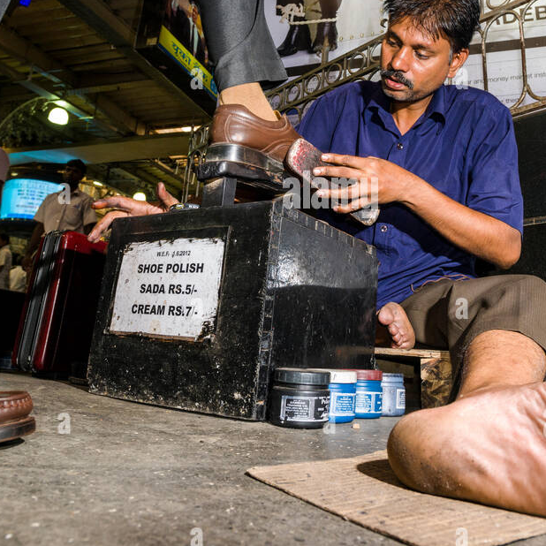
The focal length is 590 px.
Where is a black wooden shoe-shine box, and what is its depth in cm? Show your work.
Pixel: (227, 306)
Opposite edges: (94, 333), (376, 278)
Size in pixels = √((376 − 94)² + (333 − 278)²) = 287 px
Physical size ≈ 40.9 cm
Distance = focal length × physical size ÷ size in pixels = 590 × 40.9 ÷ 287 = 84.1 cm
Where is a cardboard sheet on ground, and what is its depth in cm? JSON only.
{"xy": [398, 505], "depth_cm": 48.6}
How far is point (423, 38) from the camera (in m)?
1.175
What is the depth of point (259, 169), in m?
0.860
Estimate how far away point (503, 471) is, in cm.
49.2
